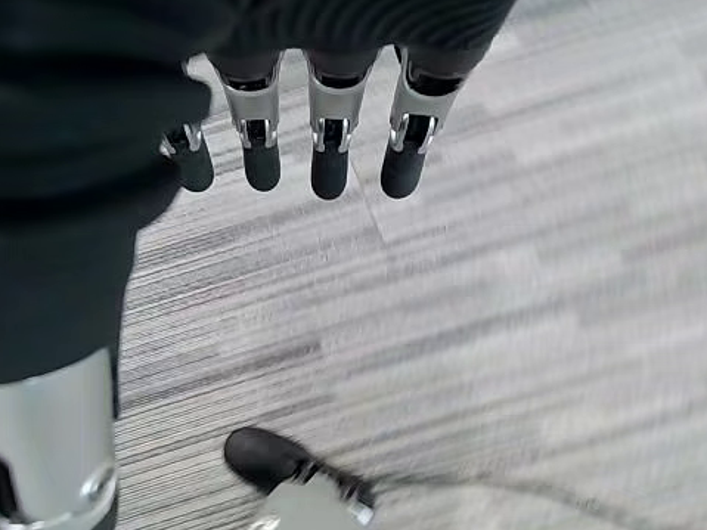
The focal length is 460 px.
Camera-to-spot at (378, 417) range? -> 59.6 cm.
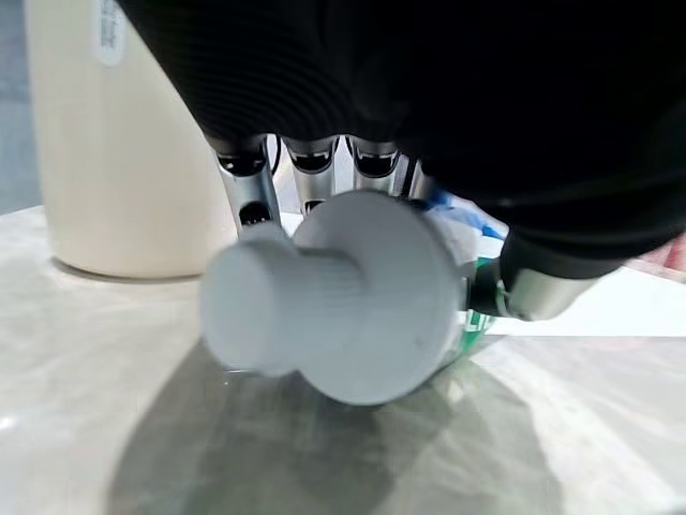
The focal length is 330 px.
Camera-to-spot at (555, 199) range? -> 5.5 cm.
